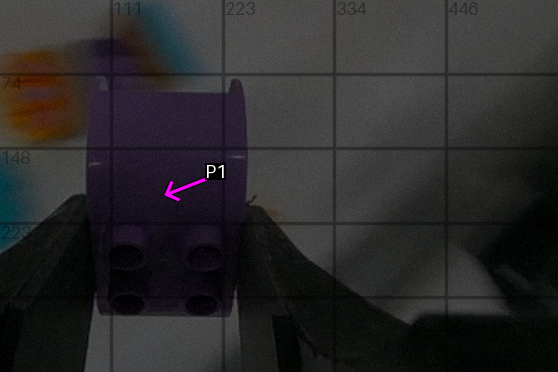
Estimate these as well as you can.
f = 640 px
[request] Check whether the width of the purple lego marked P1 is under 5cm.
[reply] Yep
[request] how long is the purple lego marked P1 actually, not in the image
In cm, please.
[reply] 5.1cm
